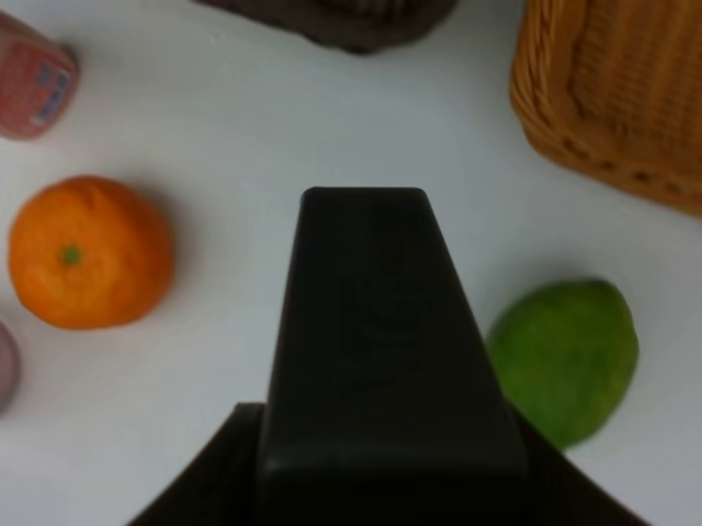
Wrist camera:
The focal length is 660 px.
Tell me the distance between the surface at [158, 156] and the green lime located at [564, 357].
22.8 cm

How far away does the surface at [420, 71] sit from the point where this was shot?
35.5 cm

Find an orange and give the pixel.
[90, 252]

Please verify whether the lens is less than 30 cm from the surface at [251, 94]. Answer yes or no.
no

